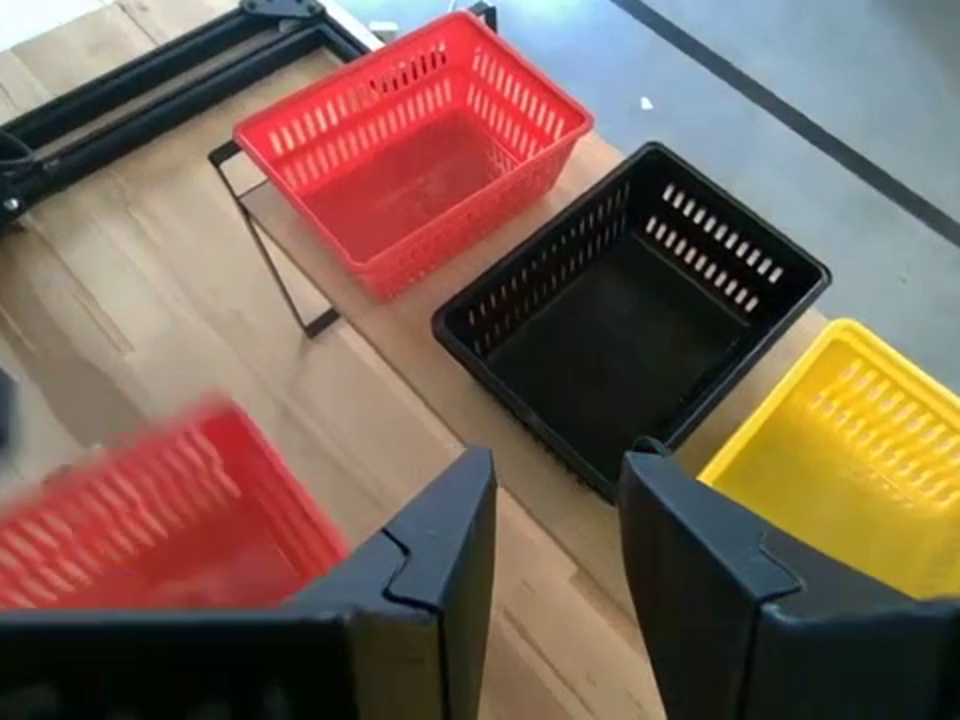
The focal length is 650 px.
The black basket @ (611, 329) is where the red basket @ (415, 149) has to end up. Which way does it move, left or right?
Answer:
Right
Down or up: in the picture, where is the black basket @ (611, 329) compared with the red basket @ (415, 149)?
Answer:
Down
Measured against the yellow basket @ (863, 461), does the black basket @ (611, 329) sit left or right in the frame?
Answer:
Left
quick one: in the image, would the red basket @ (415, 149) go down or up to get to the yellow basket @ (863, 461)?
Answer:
Down
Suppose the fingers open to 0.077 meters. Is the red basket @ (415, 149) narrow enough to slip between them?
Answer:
No
